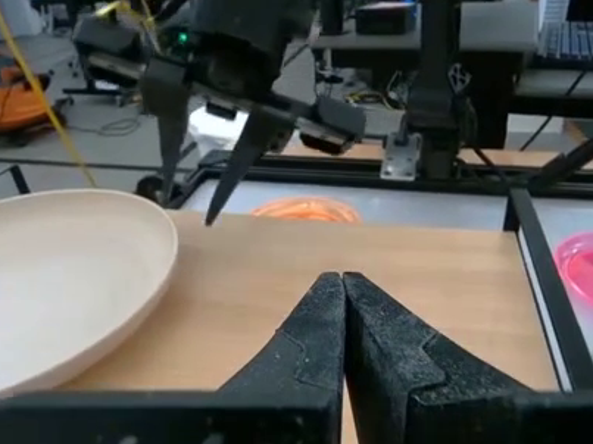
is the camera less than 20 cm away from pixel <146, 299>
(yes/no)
no
